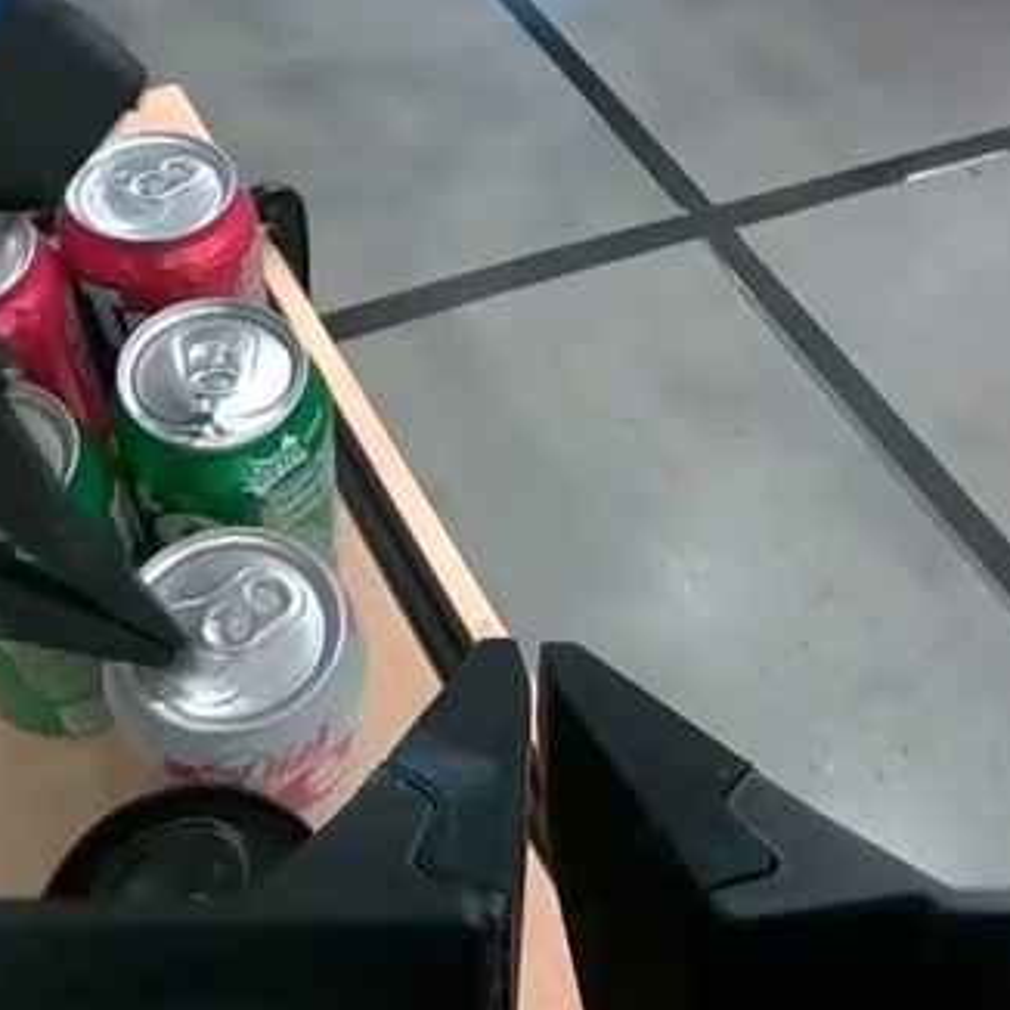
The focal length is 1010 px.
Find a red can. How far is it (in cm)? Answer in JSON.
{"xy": [162, 230], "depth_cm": 31.3}
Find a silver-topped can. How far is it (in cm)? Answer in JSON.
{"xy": [224, 401], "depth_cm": 27.5}
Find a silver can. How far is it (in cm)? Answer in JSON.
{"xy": [246, 714], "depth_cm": 23.1}
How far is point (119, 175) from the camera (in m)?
0.325
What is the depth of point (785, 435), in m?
1.717
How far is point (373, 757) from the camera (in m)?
0.348
